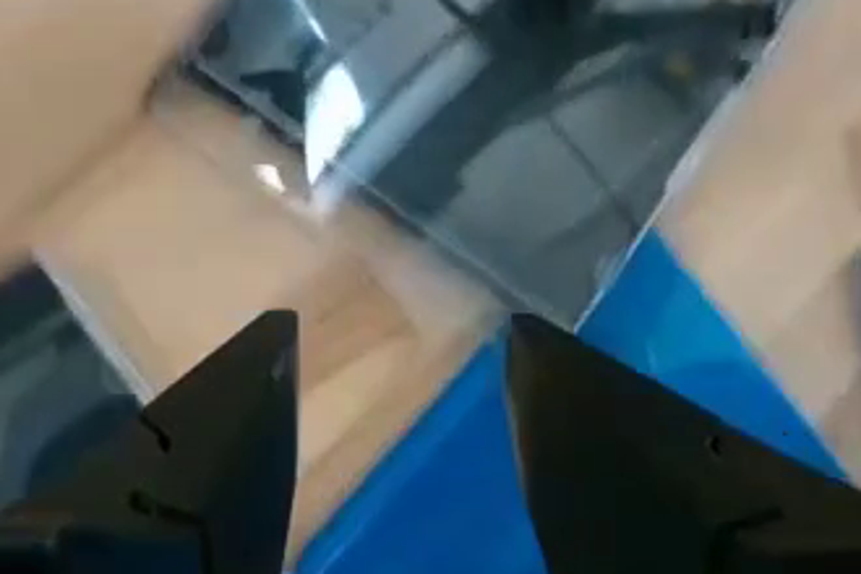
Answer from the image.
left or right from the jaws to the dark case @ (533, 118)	right
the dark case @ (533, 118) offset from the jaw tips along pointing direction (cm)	11.6
